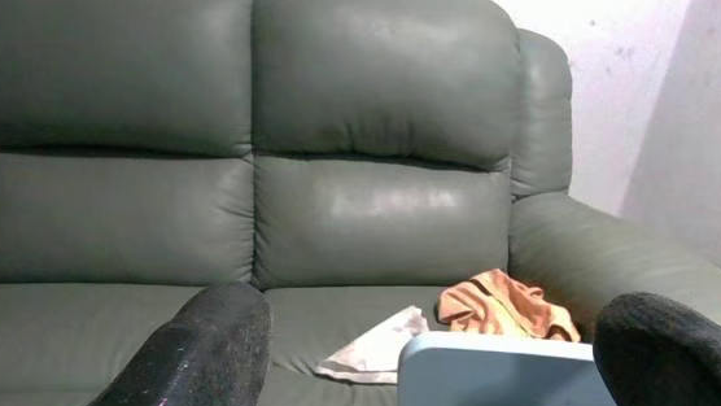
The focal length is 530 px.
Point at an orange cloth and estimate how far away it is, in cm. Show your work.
Position in the image: (489, 304)
Edges: (440, 297), (566, 308)
Size in the image = √((566 − 440)² + (308 − 297)²) = 126 px
True size ≈ 21.1 cm
Depth = focal length × true size ÷ size in the image = 530 × 21.1 ÷ 126 = 88.8 cm
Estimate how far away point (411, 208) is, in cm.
102.3
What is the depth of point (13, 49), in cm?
86.3
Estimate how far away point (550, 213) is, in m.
1.071
